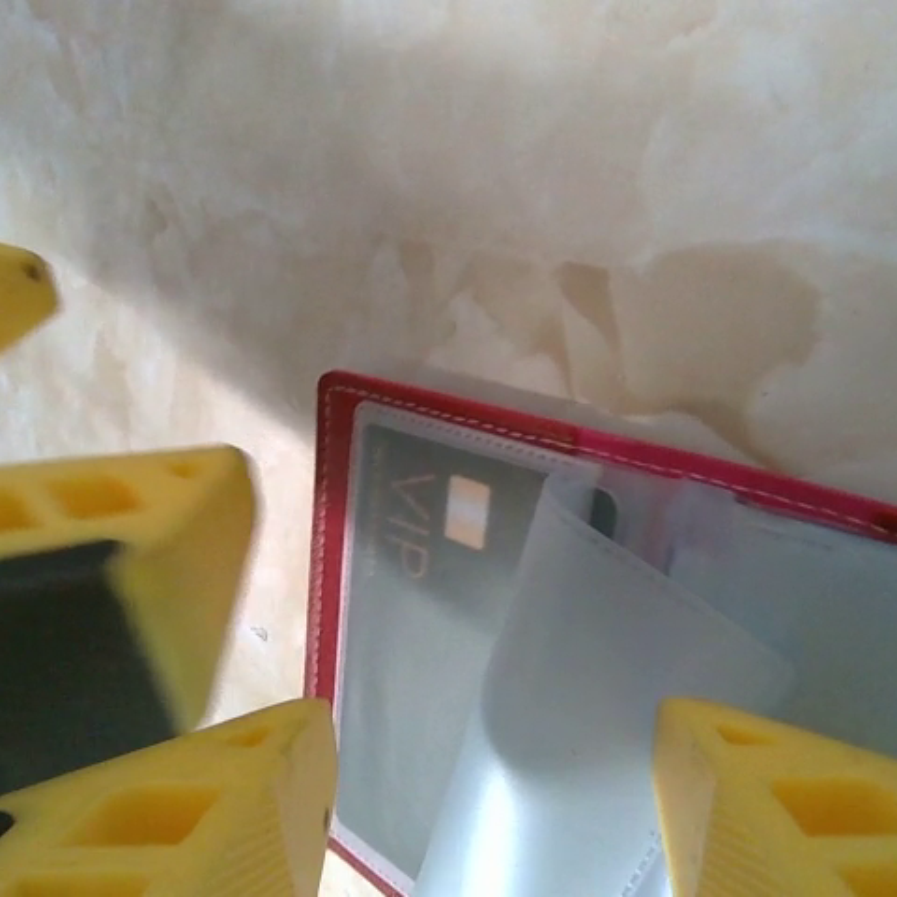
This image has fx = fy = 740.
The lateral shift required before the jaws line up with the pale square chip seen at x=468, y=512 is 0.4 cm to the left.
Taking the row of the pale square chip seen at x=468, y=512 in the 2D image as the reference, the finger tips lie below it.
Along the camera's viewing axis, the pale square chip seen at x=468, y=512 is 13.0 cm out.
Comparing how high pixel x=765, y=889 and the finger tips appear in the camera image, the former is lower.
